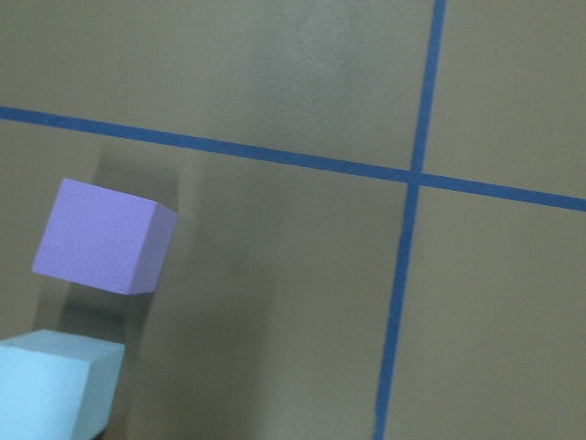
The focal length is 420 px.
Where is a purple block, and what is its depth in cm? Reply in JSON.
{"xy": [103, 236], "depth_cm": 26.0}
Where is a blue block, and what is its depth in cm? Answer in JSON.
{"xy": [56, 388], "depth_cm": 23.5}
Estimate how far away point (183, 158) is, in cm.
32.9
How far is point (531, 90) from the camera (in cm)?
35.0
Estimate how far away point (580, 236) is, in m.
0.34
